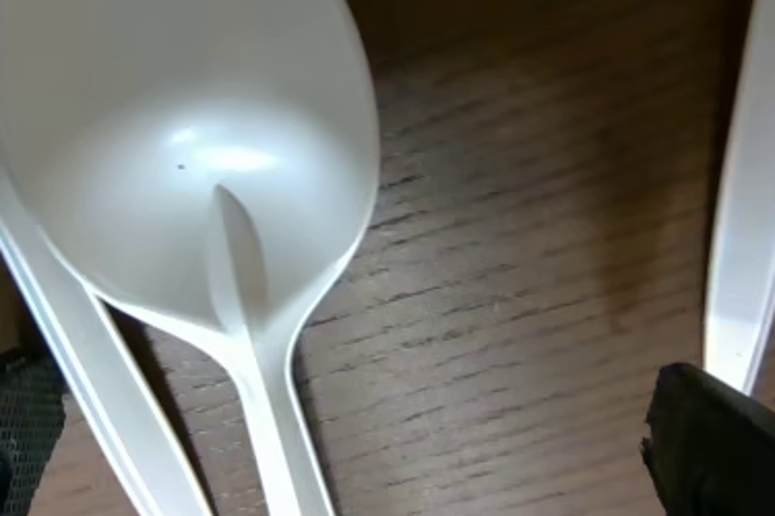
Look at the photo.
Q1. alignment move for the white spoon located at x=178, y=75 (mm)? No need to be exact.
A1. 18 left / 50 up

